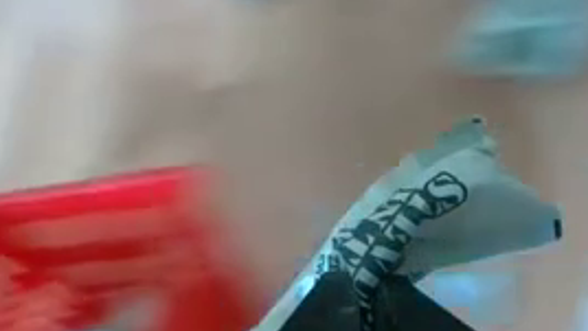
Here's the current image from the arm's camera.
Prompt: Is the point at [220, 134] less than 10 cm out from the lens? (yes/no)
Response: no

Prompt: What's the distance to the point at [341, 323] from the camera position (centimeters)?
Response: 8.6 cm

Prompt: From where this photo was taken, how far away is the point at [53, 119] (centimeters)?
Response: 37.0 cm

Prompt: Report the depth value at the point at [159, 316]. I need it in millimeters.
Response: 186 mm

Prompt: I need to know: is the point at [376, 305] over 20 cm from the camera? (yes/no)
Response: no

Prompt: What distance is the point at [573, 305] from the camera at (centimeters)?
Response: 18.7 cm

